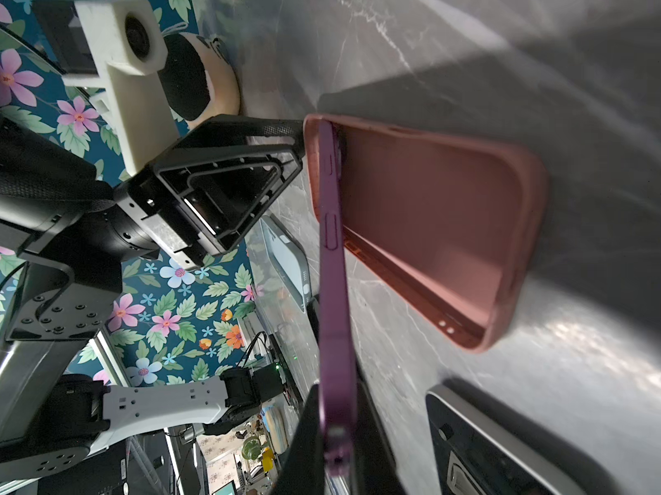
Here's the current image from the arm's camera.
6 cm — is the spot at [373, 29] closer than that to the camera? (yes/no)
No.
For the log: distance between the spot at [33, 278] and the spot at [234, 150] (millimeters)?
200
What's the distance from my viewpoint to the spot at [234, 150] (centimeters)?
15.9
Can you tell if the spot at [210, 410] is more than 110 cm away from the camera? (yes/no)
No.
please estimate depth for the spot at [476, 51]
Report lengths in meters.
0.083
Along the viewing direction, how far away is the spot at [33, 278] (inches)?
8.6
